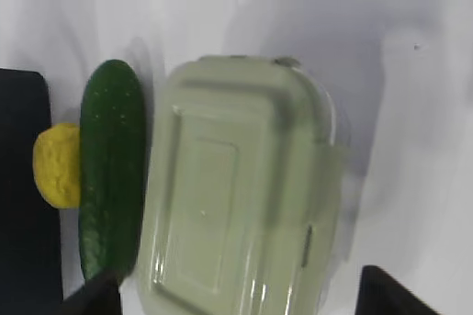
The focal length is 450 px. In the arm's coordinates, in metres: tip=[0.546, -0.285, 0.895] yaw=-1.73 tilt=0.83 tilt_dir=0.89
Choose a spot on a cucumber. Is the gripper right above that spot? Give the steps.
Cucumber: at (112, 107)
Spot straight below the gripper: (408, 247)
Gap right in the image: about -0.189 m
Gap up in the image: about 0.081 m
Image right, in the arm's axes = (cos(yaw), sin(yaw)) = (cos(-1.73), sin(-1.73)) = (-0.159, -0.987)
Image up, in the arm's axes = (-sin(yaw), cos(yaw)) = (0.987, -0.159)
Move = gap right * image right + gap up * image up = -0.189 * (-0.159, -0.987) + 0.081 * (0.987, -0.159) = (0.110, 0.174) m
Target = tip + move = (0.546, -0.285) + (0.110, 0.174) = (0.656, -0.111) m
Distance to move = sqrt(0.110^2 + 0.174^2) = 0.206 m
Lined up (within 0.02 m)? 0.206 >= 0.02, so no
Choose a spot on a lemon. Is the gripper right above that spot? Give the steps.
Lemon: at (57, 167)
Spot straight below the gripper: (408, 247)
Gap right in the image: about -0.258 m
Gap up in the image: about 0.042 m
Image right, in the arm's axes = (cos(yaw), sin(yaw)) = (cos(-1.73), sin(-1.73)) = (-0.159, -0.987)
Image up, in the arm's axes = (-sin(yaw), cos(yaw)) = (0.987, -0.159)
Move = gap right * image right + gap up * image up = -0.258 * (-0.159, -0.987) + 0.042 * (0.987, -0.159) = (0.082, 0.248) m
Target = tip + move = (0.546, -0.285) + (0.082, 0.248) = (0.628, -0.037) m
Distance to move = sqrt(0.082^2 + 0.248^2) = 0.261 m
Lined up (within 0.02 m)? 0.261 >= 0.02, so no
